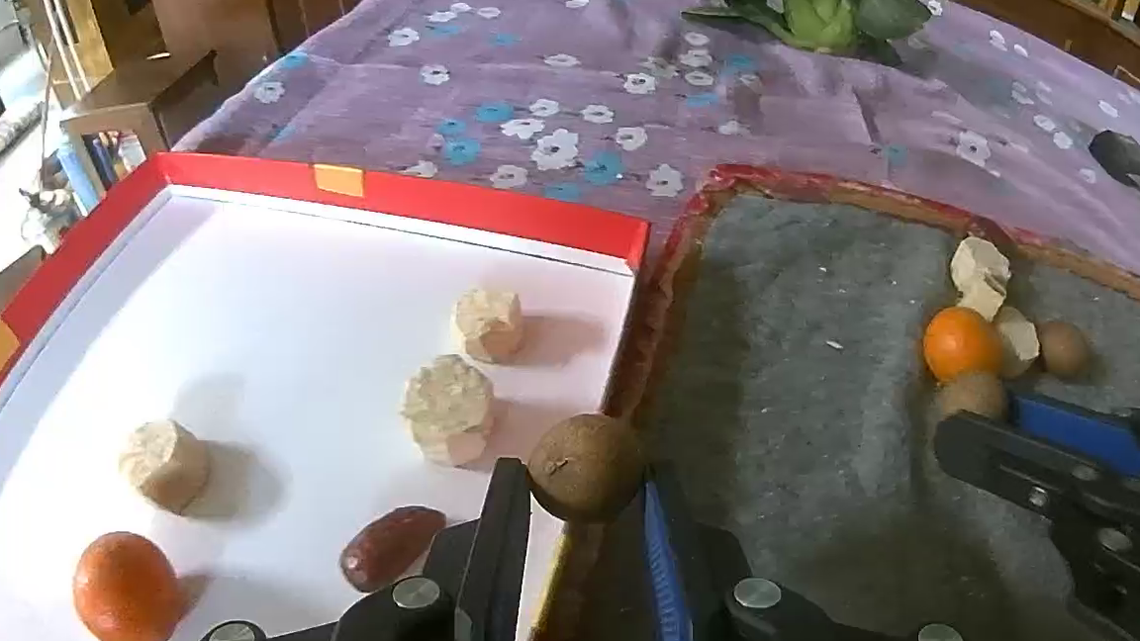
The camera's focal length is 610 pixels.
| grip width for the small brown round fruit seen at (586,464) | 2.2 cm |
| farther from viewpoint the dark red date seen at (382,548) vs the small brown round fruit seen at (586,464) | The dark red date |
